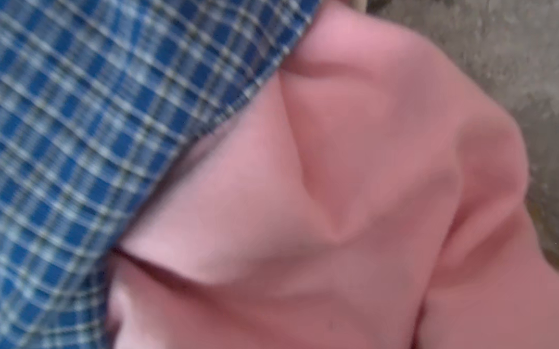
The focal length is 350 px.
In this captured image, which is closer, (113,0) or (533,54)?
(113,0)

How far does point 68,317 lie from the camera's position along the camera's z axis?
8.2cm

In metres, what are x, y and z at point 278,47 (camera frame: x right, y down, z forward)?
(0.000, -0.025, 0.075)

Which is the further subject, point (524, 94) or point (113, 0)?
point (524, 94)

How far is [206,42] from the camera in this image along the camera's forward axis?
69 millimetres

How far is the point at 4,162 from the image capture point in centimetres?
7.1

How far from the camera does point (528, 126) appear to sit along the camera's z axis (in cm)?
9.2

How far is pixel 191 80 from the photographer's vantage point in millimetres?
69

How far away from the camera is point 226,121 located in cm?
7.4

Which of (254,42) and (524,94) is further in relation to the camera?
(524,94)

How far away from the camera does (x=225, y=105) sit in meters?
0.07

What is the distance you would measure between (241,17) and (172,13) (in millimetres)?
13

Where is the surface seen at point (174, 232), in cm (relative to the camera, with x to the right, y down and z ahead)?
(-2.3, 1.2, 7.9)

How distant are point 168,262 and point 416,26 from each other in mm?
100

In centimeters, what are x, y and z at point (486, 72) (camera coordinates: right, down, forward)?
(6.1, -2.8, 9.9)

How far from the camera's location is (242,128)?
0.241ft

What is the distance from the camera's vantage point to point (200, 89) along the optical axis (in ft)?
0.23

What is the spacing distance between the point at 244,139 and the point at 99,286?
47mm

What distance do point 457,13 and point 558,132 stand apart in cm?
4.4
